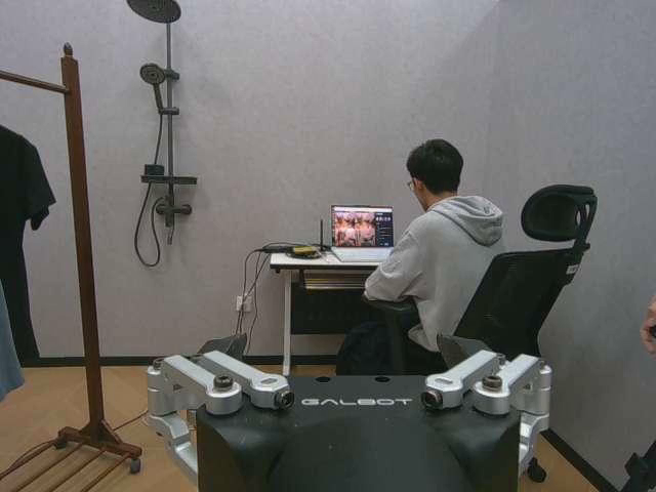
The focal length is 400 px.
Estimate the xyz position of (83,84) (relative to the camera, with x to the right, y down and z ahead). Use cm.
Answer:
(-126.1, -86.6, 208.8)

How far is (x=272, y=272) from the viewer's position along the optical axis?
2.342 m

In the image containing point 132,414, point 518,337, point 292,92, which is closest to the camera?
point 518,337

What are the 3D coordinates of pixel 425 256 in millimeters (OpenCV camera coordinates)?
(330, 24, 1297)

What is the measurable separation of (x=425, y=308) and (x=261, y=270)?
122.4cm

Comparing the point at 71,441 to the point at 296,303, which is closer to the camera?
the point at 71,441

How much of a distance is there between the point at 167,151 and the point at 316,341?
4.570 ft

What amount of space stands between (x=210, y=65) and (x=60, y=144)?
35.35 inches

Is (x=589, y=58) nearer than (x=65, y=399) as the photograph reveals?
Yes

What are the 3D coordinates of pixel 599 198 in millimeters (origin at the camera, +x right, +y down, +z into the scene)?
(1044, -194, 1510)

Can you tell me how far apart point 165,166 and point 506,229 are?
74.18 inches

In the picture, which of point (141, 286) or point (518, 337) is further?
point (141, 286)

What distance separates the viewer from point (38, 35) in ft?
6.721

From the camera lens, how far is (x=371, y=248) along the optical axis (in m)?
2.166

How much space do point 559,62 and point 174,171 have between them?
77.14 inches

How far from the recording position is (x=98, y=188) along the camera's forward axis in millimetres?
2195

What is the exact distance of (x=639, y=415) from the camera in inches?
52.95

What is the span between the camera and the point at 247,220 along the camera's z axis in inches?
90.72

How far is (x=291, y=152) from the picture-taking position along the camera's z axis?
2266mm

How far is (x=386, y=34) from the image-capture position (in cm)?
220.9

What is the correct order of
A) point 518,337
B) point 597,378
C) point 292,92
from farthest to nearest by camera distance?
point 292,92
point 597,378
point 518,337

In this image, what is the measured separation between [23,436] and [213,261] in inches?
45.66

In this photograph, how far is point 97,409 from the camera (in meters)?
1.555
